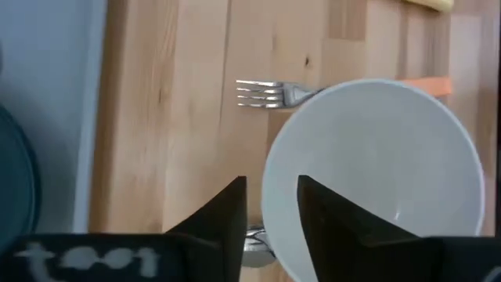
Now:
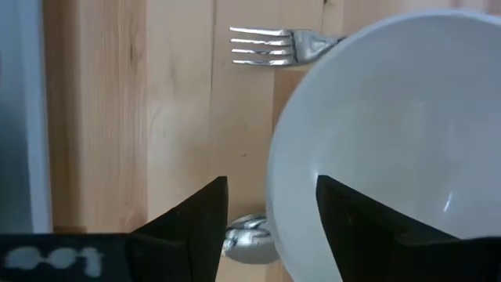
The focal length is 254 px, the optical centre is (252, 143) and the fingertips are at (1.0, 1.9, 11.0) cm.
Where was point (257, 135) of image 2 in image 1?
[253, 161]
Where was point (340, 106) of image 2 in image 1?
[317, 140]
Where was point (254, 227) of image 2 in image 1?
[251, 236]
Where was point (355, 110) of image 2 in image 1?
[329, 144]
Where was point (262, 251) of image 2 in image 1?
[257, 256]
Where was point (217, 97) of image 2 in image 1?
[224, 130]
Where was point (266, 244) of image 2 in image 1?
[260, 251]
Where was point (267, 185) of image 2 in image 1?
[262, 199]
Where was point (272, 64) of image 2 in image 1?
[267, 107]
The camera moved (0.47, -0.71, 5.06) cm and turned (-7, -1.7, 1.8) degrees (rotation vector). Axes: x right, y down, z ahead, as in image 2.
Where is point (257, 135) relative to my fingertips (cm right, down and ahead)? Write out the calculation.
Same point in image 1: (253, 161)
Lens distortion: small
With the camera's turn undone = (253, 161) rotated by (7, 1.7, -1.8) degrees = (261, 130)
Shift in y = 130 - 135 = -5 px, too small to triangulate
Estimated depth ~ 17.9 cm
Right of the camera = (x - centre x) * depth / focal length = (257 - 252) * 17.9 / 254 = 0.4 cm
Down from the camera = (y - centre y) * depth / focal length = (135 - 143) * 17.9 / 254 = -0.6 cm
From the fingertips = (right, down, depth) - fingertips = (0.4, -0.6, 17.9) - (1.0, 1.9, 11.0) = (-0.6, -2.5, 6.9) cm
Between the fingers? no
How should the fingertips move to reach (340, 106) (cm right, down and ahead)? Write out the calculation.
Same point in image 1: (317, 140)
Lens distortion: small
With the camera's turn undone = (317, 140) rotated by (7, 1.7, -1.8) degrees = (325, 106)
Shift in x = 325 - 340 = -15 px
Pixels from centre = 325 - 252 = 73 px
Depth = (focal length * move right - pixels from centre * move ahead) / shift = (254 * 0.47 - 73 * 5.06) / (-15) = (119.38 - 369.38) / (-15) = -250 / (-15) = 16.7 cm
Right of the camera = (x - centre x) * depth / focal length = (340 - 252) * 16.7 / 254 = 5.8 cm
Down from the camera = (y - centre y) * depth / focal length = (106 - 143) * 16.7 / 254 = -2.4 cm
From the fingertips = (right, down, depth) - fingertips = (5.8, -2.4, 16.7) - (1.0, 1.9, 11.0) = (4.8, -4.3, 5.7) cm
Between the fingers? no
